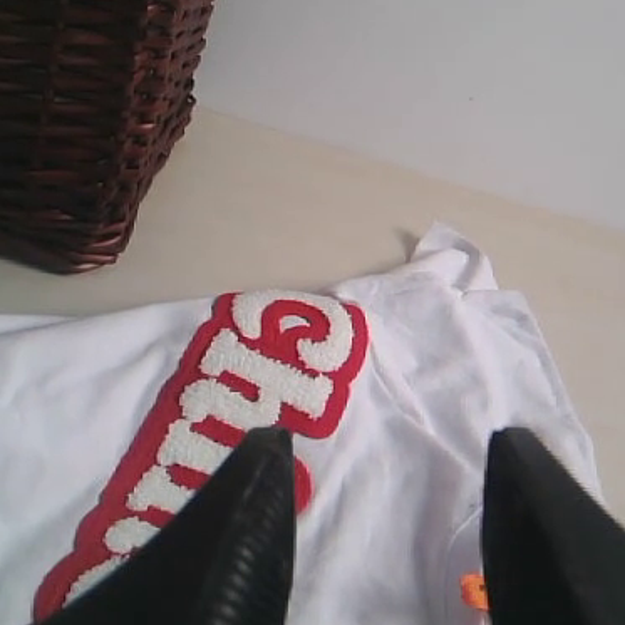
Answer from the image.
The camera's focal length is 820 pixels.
Prompt: Tell me the end-effector-frame translation to the basket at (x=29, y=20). I need it in millimetres. Count right and up and forward as positive.
Response: [-168, 40, 313]

Prompt: side-to-side offset of the white T-shirt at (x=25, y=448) from fingertips
I need it in millimetres. Use signs: + is right.
Response: -156

Prompt: 400 mm forward along the gripper axis — would that still leave it short of the white T-shirt?
Response: nope

